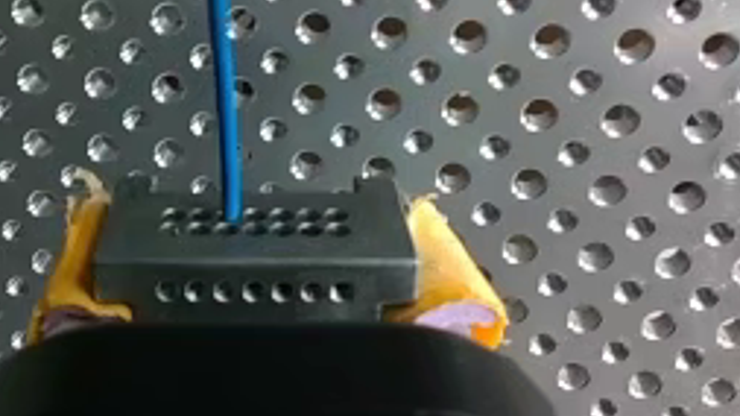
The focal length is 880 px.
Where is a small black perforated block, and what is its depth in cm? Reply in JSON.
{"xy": [317, 262], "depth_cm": 11.7}
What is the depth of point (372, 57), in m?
0.233
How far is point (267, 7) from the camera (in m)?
0.233
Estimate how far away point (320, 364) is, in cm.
8.2
